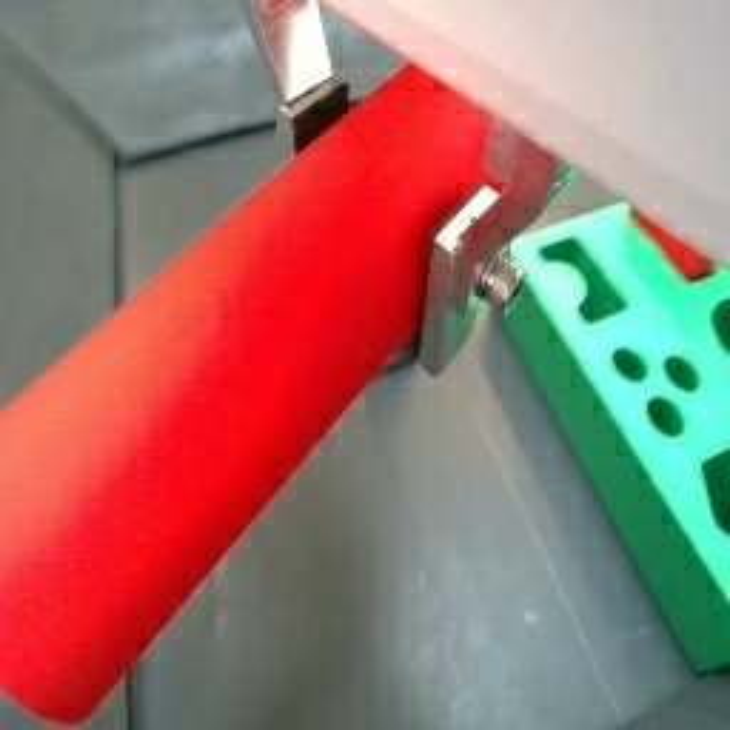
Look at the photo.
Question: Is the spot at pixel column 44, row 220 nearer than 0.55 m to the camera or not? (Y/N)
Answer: Y

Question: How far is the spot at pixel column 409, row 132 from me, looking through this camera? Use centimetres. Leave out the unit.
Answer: 13.2

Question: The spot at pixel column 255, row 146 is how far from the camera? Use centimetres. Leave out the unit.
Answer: 49.0

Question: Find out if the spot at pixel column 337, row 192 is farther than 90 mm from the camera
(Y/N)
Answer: Y

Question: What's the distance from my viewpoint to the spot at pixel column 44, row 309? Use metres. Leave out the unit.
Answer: 0.322

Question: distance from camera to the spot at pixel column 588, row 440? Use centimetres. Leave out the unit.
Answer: 29.2

